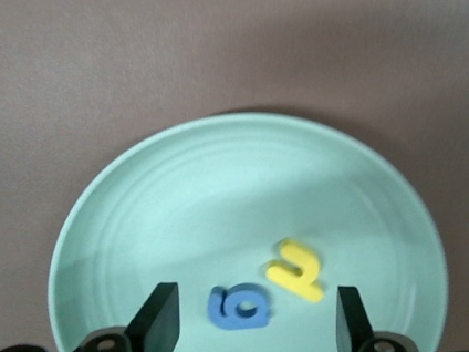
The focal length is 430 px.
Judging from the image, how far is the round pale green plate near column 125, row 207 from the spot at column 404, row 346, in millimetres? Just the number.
156
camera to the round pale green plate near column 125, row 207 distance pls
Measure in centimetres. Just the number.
22.9
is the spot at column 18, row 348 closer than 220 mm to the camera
yep
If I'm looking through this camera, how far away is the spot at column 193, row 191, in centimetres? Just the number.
22.8
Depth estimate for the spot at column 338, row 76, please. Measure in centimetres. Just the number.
21.1
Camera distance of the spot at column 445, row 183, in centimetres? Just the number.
22.2
